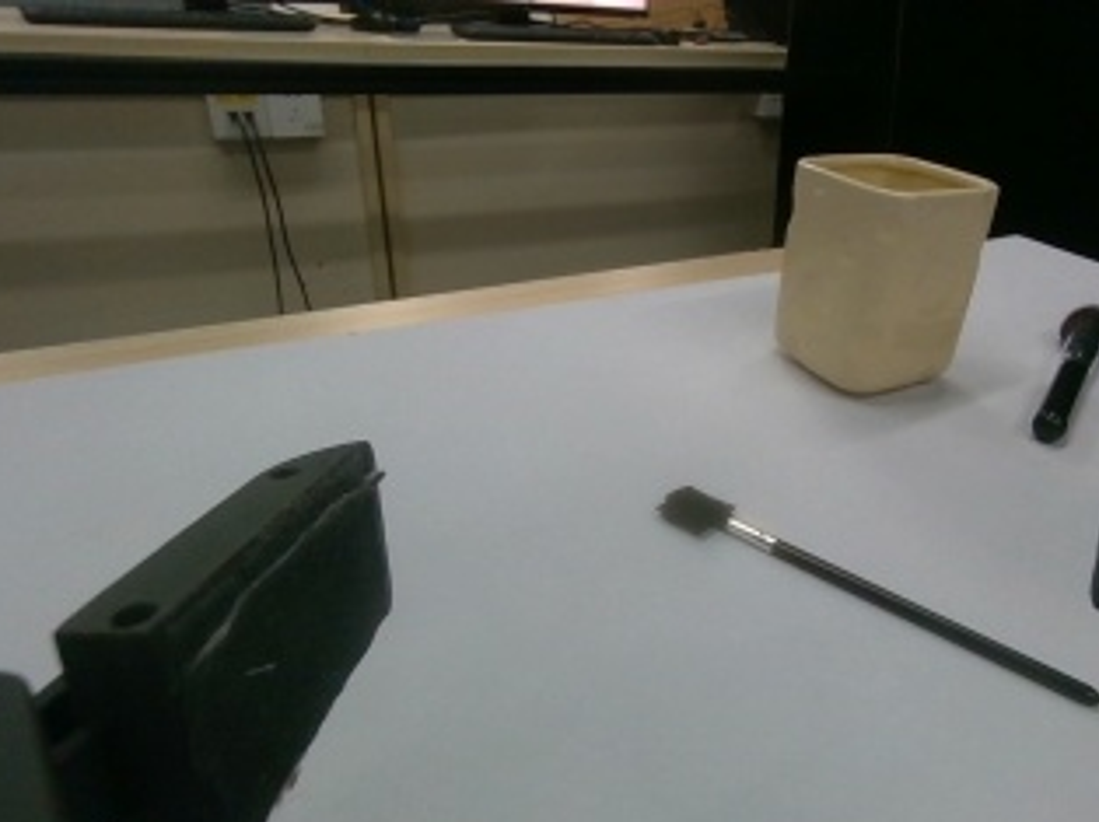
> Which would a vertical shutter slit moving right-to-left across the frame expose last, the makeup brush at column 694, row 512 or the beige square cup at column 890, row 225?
The makeup brush
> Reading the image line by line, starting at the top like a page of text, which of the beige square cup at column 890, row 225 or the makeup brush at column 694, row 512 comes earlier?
The beige square cup
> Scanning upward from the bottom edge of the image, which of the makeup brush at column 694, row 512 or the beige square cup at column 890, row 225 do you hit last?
The beige square cup
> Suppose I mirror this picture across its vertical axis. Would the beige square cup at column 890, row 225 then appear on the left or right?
Left
